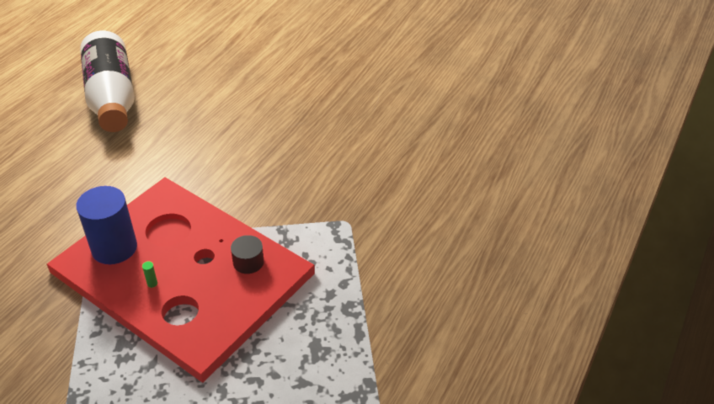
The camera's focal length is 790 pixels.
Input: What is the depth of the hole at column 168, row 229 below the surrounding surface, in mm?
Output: 7
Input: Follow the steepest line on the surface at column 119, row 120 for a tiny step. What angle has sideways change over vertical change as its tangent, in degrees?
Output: 0
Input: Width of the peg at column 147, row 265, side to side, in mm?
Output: 9
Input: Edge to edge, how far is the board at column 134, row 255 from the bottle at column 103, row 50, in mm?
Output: 93
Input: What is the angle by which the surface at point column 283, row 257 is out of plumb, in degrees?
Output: 90
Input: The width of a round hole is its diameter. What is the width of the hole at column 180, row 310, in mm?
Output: 32
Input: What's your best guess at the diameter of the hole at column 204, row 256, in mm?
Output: 19
